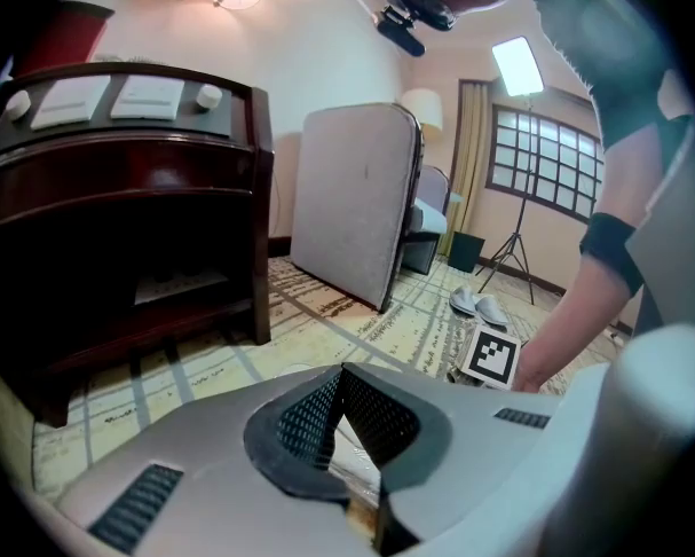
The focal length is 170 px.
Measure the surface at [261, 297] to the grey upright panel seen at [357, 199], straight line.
39.4 cm
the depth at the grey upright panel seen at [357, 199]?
50.7 cm
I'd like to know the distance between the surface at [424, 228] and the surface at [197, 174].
55.8 cm
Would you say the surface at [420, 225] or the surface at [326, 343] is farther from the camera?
the surface at [420, 225]
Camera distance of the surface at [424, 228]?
50.9 cm
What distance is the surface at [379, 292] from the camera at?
53.5 cm
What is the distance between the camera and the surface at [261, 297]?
31.0 cm
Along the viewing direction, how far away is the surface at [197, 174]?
16.0 cm
